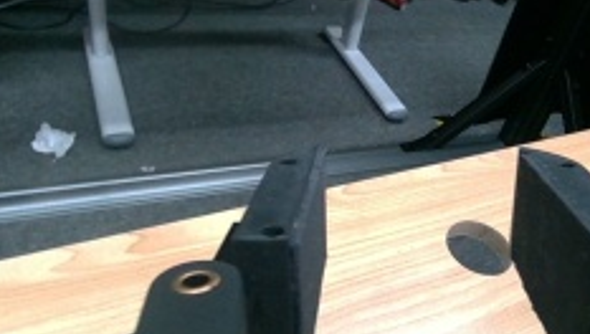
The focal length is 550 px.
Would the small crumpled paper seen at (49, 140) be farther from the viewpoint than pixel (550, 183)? Yep
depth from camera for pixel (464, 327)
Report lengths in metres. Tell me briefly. The camera is separated from pixel (464, 327) by 0.329 m.
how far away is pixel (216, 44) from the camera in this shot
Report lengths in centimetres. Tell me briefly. The z-distance from the camera to pixel (216, 44) is 172.8 cm.
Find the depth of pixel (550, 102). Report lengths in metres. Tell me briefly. The distance from the camera to pixel (550, 102) is 1.347 m.
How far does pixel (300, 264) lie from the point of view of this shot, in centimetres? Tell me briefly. The range from the camera to pixel (300, 264) is 7.8 cm.
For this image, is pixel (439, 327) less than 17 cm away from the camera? Nope
